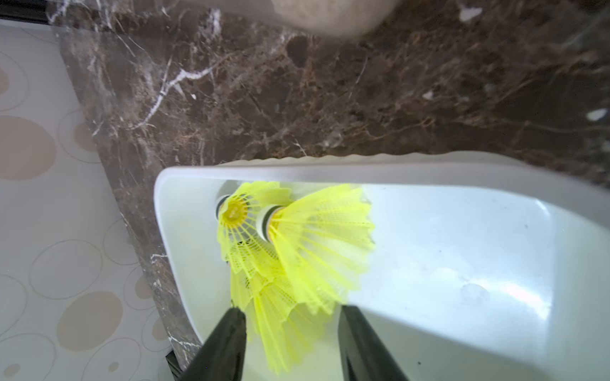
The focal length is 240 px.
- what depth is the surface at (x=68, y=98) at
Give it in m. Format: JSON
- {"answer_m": 0.446}
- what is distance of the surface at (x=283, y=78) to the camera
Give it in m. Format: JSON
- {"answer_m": 0.157}
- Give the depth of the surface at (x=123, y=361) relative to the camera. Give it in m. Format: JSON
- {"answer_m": 0.518}
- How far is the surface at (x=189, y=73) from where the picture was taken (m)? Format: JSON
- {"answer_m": 0.209}
